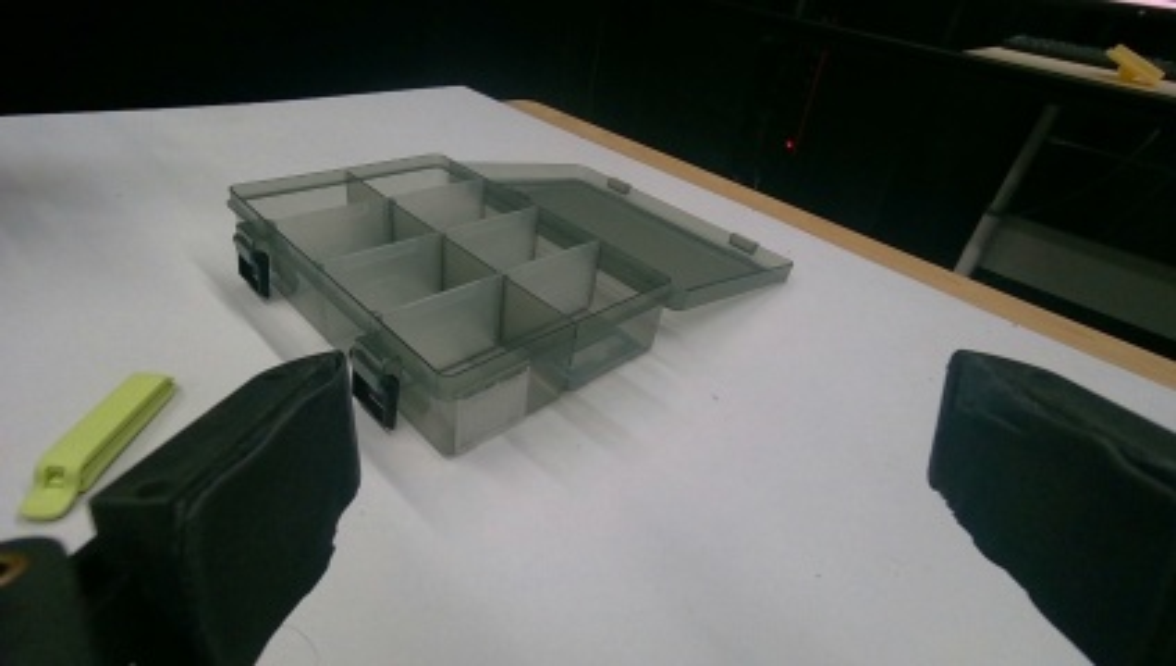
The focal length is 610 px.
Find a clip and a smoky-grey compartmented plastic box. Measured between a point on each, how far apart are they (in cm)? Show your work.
Clip: pixel (70, 464), depth ≈ 19.4 cm
Smoky-grey compartmented plastic box: pixel (486, 276), depth ≈ 28.4 cm
Difference in the image plane ≈ 13.8 cm
Depth difference = 28.4 - 19.4 = 9.0 cm
Total distance = sqrt(difference in the image plane^2 + depth difference^2) = sqrt(13.8^2 + 9.0^2) = 16.5 cm
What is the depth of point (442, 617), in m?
0.18
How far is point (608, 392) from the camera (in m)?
0.28
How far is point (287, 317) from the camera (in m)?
0.29
